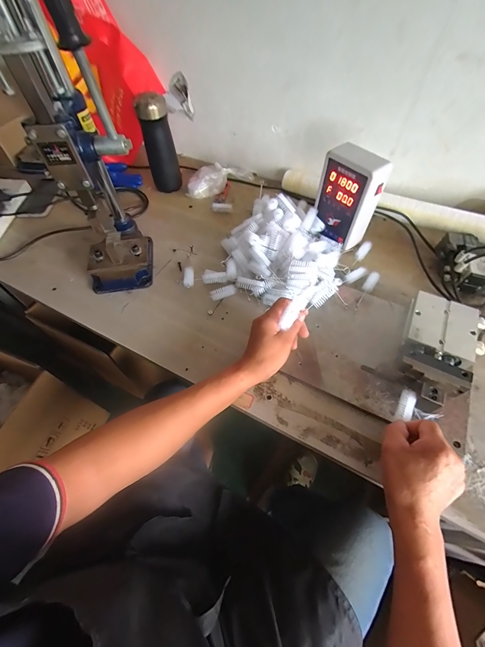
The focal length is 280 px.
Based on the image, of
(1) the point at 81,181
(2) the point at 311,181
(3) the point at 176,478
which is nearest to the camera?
(1) the point at 81,181

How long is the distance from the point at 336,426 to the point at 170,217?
2.062 feet

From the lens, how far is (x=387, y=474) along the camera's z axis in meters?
0.33

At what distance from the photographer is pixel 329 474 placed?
98.3cm

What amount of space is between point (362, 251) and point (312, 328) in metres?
0.24

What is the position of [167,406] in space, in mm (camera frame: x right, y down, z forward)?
(-103, 114, 380)

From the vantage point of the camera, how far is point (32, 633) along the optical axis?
0.19m

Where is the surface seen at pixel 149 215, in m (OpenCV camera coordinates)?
(-0.244, -0.285, 0.730)

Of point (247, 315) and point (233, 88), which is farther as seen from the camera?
point (233, 88)

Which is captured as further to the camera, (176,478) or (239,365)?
(176,478)

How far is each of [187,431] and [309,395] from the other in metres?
0.20

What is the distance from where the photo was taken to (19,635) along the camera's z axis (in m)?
0.18

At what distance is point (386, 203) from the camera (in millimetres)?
628

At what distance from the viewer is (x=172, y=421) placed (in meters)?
0.38

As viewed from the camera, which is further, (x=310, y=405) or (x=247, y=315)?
(x=247, y=315)

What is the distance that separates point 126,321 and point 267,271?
0.941ft

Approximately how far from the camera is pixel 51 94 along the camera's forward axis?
1.358 feet

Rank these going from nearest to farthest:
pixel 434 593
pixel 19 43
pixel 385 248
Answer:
pixel 434 593 < pixel 19 43 < pixel 385 248

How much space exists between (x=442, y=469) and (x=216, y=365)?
326 mm

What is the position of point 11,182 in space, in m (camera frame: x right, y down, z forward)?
(-0.636, -0.386, 0.764)

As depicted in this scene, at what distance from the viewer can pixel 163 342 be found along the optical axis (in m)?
0.51

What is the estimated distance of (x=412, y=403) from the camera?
0.40 m

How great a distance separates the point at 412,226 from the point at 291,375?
18.07 inches
